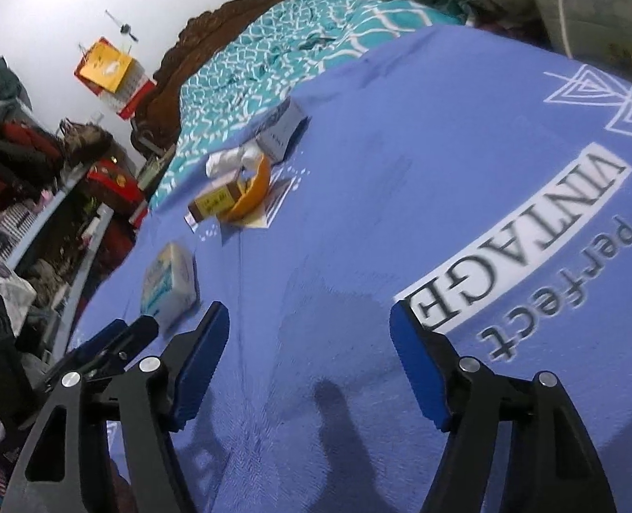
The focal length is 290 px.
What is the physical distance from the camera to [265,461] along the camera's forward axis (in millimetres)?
135

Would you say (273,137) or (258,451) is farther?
(273,137)

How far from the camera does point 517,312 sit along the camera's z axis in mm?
108

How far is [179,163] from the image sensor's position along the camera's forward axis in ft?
2.52

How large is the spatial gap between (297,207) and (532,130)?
211mm

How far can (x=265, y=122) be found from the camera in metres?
0.35

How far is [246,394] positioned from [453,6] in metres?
0.75

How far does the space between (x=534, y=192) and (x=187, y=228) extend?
450 millimetres

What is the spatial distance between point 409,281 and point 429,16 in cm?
58.4

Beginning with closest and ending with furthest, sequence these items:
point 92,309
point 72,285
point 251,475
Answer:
point 251,475 < point 92,309 < point 72,285

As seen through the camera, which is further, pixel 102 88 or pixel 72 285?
pixel 102 88

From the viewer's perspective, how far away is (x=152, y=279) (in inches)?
11.45

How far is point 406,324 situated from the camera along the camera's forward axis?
9.9 cm

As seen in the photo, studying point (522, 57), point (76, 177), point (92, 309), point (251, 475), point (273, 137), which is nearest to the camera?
point (251, 475)

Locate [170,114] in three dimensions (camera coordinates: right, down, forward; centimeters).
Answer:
(-108.0, -104.4, 178.3)

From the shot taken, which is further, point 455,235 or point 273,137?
point 273,137

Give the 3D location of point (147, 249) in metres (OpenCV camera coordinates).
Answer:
(-0.331, -0.009, 0.507)

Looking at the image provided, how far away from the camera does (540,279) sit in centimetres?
10.7

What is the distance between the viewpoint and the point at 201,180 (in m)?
0.51

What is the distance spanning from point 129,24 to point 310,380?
247.3 cm

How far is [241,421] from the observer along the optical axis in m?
0.16

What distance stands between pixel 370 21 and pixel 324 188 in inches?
20.32

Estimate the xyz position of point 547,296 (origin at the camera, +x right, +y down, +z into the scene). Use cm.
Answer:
(10.5, 2.0, 10.2)
